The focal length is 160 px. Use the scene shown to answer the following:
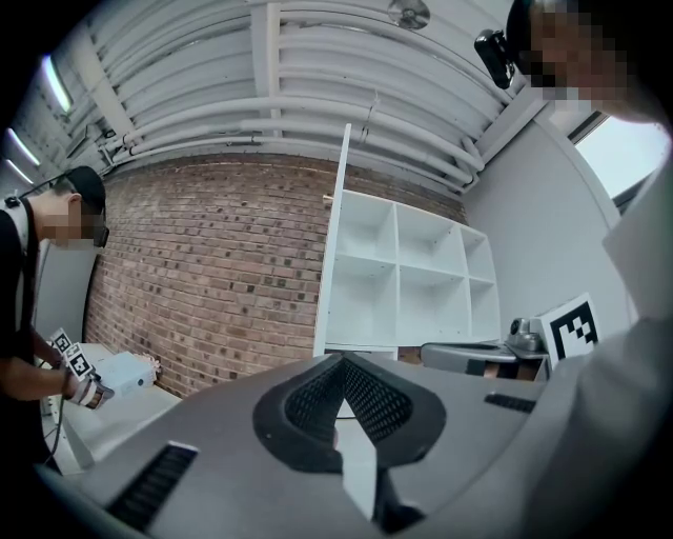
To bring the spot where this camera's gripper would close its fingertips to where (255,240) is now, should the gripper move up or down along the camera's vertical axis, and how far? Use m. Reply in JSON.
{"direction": "up", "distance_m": 0.226}

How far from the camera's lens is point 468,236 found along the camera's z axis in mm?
799

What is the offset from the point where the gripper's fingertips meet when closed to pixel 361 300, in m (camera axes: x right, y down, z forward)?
(0.100, 0.088, 0.621)

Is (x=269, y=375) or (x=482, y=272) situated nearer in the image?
(x=269, y=375)

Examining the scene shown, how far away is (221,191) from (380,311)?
126.6 centimetres

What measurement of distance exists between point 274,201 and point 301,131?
535 mm

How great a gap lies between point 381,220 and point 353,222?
0.152 m

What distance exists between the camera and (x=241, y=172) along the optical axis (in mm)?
974

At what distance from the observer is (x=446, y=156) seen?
44.20 inches

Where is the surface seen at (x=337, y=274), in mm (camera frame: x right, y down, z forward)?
(-5, 18, 746)

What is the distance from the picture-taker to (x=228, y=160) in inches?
39.07

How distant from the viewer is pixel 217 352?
653mm

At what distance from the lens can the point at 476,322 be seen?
2.499ft

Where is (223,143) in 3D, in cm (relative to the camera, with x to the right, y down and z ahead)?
(-100.3, -111.0, 98.6)

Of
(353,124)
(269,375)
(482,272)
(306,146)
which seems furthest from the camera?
(306,146)

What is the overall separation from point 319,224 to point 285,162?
0.638m

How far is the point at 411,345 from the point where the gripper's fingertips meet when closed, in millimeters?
543

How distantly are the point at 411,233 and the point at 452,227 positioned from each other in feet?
0.789

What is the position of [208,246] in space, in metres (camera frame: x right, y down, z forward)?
(-0.770, -0.140, 0.788)

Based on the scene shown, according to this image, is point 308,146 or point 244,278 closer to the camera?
point 244,278

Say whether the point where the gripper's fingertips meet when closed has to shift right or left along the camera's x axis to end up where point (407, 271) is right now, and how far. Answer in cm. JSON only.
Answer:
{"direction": "right", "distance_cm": 29.8}

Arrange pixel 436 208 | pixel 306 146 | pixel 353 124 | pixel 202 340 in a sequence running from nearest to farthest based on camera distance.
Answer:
pixel 202 340 → pixel 353 124 → pixel 306 146 → pixel 436 208

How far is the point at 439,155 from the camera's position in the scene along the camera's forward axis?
111.9 cm

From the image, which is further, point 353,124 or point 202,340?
point 353,124

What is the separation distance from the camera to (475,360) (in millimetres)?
113

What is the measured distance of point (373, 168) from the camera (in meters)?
1.180

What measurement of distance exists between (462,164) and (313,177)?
4.306 ft
